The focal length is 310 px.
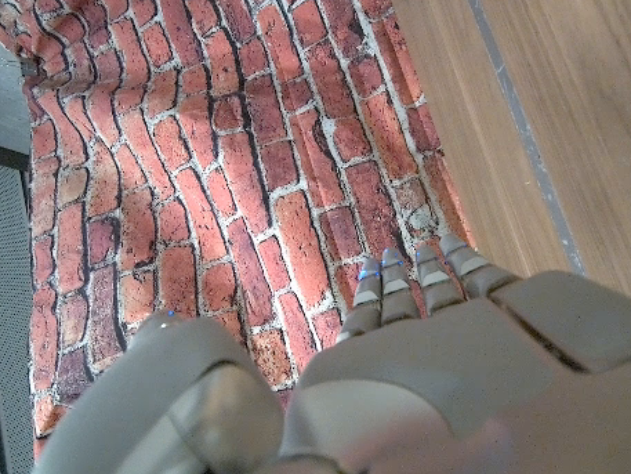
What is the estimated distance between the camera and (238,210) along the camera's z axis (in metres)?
0.588

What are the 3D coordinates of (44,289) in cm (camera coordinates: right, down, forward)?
(-52.3, 9.6, 65.7)

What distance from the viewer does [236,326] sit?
56.5 centimetres

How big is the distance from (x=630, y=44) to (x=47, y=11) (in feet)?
3.629

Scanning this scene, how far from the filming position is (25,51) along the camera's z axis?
2.851ft

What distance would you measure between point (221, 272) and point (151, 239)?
0.522 feet

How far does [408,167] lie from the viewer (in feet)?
1.758

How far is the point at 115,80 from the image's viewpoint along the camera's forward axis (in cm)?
78.6

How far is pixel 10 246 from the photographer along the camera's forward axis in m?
1.316

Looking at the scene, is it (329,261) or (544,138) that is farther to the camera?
(329,261)

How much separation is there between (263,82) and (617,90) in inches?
24.40

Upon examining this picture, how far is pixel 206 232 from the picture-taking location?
0.641m

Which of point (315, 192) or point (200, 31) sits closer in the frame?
point (315, 192)

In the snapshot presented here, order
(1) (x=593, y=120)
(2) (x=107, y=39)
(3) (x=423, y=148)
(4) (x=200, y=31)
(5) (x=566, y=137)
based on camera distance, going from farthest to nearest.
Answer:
1. (2) (x=107, y=39)
2. (4) (x=200, y=31)
3. (3) (x=423, y=148)
4. (5) (x=566, y=137)
5. (1) (x=593, y=120)

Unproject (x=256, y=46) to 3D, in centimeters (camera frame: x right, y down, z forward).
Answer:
(-12.6, -38.6, 71.0)

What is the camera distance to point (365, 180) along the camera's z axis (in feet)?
1.754

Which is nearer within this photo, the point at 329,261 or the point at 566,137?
the point at 566,137

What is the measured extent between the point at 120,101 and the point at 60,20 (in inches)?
12.46

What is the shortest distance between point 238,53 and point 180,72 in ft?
0.478

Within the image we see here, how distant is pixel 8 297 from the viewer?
1256mm

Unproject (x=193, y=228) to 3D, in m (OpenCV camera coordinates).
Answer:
(-0.241, -0.014, 0.651)

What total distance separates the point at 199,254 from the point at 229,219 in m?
0.096

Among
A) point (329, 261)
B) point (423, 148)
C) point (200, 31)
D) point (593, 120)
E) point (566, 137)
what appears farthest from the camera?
point (200, 31)
